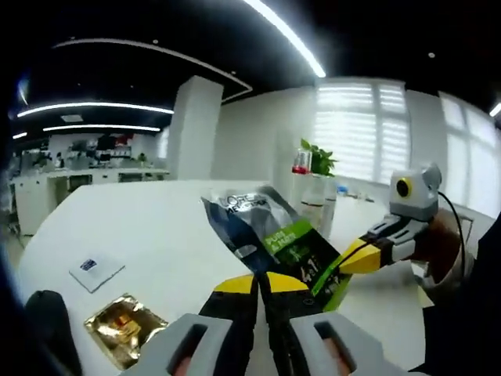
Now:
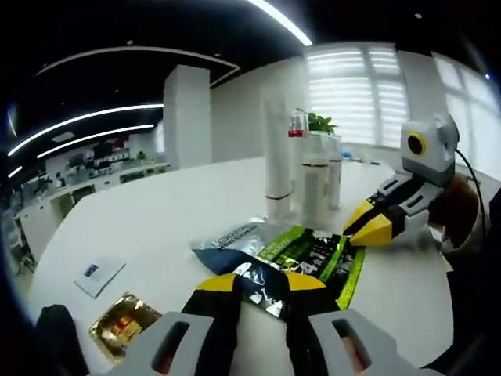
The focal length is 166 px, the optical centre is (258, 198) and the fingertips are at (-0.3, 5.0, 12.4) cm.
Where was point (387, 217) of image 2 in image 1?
[376, 246]
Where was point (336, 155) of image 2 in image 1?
[331, 195]
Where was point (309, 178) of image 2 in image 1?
[305, 213]
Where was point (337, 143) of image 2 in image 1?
[334, 184]
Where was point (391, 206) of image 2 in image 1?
[379, 238]
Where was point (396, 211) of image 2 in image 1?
[384, 242]
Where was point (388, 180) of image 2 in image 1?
[378, 223]
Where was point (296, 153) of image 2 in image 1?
[296, 189]
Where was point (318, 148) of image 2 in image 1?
[316, 189]
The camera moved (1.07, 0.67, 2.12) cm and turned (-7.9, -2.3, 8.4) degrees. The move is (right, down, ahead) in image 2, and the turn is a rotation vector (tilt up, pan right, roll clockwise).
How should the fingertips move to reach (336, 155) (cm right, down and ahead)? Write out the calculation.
In image 1: (331, 195)
Lens distortion: small
Corrected for the turn = (331, 195) rotated by (7.9, 2.3, -8.4) degrees = (337, 160)
Parallax in y = 160 - 155 = 5 px, too small to triangulate
Depth by eye ≈ 23.5 cm
Right of the camera ≈ 12.3 cm
Down from the camera ≈ -6.7 cm
From the fingertips = (right, down, depth) - fingertips = (12.3, -6.7, 23.5) - (-0.3, 5.0, 12.4) = (12.6, -11.7, 11.1) cm
If I closed now, would that point be between the fingertips? no
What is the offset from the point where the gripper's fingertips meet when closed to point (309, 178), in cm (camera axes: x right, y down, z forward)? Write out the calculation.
In image 1: (305, 213)
Lens distortion: small
Corrected for the turn = (305, 213) rotated by (7.9, 2.3, -8.4) degrees = (312, 183)
Parallax in y = 183 - 178 = 5 px, too small to triangulate
Depth by eye ≈ 19.5 cm
Right of the camera ≈ 6.3 cm
Down from the camera ≈ -2.4 cm
From the fingertips = (right, down, depth) - fingertips = (6.3, -2.4, 19.5) - (-0.3, 5.0, 12.4) = (6.6, -7.4, 7.1) cm
If I closed now, would that point be between the fingertips? no
